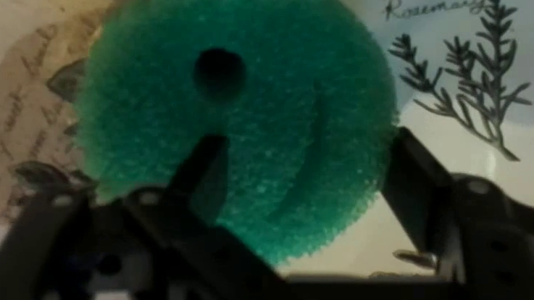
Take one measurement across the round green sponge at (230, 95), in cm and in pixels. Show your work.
Real size: about 9.2 cm
Edge pixels: (96, 42), (386, 156)
Size in pixels = sqrt((386 - 96)^2 + (156 - 42)^2) = 312 px
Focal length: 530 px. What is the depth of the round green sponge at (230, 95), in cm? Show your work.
Distance from the camera = focal length * real size / size in pixels = 530 * 9.2 / 312 = 15.6 cm
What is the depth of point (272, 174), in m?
0.15
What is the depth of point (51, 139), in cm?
20.0
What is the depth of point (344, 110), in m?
0.15
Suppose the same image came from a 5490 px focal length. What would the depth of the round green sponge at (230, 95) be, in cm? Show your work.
Distance from the camera = focal length * real size / size in pixels = 5490 * 9.2 / 312 = 161.9 cm
